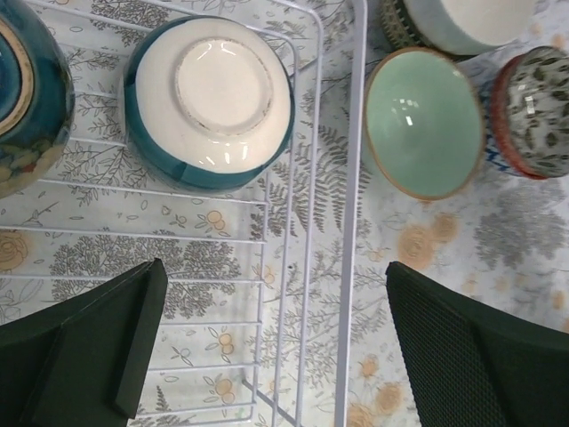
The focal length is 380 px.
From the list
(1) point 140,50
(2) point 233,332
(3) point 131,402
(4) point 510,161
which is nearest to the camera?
(3) point 131,402

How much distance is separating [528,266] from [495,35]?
0.260 m

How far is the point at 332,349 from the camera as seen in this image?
33.1 centimetres

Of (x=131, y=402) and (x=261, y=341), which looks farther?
(x=261, y=341)

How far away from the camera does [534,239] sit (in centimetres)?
43.0

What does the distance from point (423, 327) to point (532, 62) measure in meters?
0.357

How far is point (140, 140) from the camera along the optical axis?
8.50 inches

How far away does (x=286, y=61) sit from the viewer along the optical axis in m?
0.328

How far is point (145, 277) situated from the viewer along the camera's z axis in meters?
0.125

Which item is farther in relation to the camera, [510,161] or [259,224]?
[510,161]

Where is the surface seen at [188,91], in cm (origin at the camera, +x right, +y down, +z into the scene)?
(-5.2, -6.6, 20.5)

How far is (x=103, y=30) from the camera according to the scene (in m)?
0.275

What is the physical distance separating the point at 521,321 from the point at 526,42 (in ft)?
1.548

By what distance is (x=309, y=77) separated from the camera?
335 millimetres

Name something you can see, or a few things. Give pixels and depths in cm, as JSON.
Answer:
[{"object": "upturned teal bowl", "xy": [207, 102], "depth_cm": 21.0}, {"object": "dish rack", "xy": [352, 178], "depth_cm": 21.3}]

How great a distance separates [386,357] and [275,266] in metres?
0.139

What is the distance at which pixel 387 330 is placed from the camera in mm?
353

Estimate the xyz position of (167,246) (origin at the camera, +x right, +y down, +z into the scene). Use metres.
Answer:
(-0.088, 0.025, 0.284)
